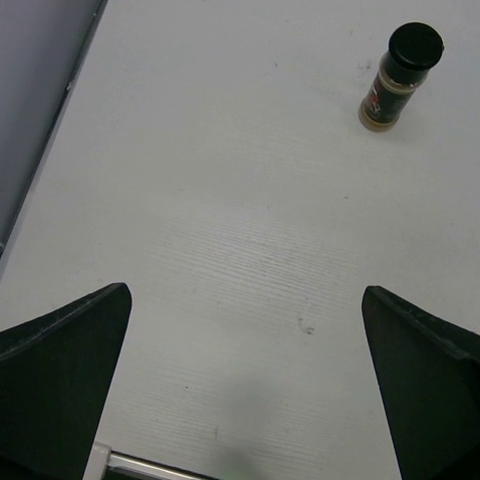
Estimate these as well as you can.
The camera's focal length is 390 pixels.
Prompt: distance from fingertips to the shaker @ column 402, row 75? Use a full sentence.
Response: The distance separating the shaker @ column 402, row 75 from the fingertips is 245 millimeters.

